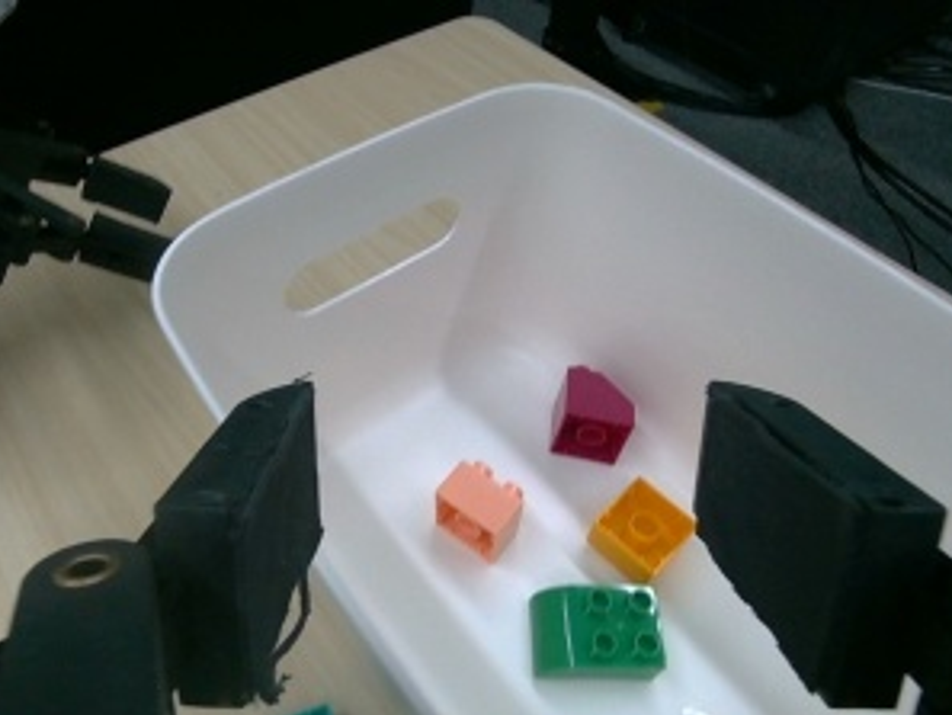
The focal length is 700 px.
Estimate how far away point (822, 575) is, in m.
0.07
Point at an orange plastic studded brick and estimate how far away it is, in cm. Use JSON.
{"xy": [645, 524], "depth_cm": 29.1}
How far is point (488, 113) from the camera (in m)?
0.27
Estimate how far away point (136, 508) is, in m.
0.32
